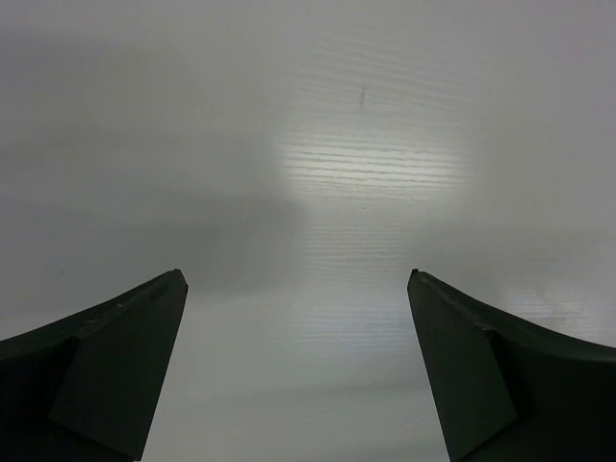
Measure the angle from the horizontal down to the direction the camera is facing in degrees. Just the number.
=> 72
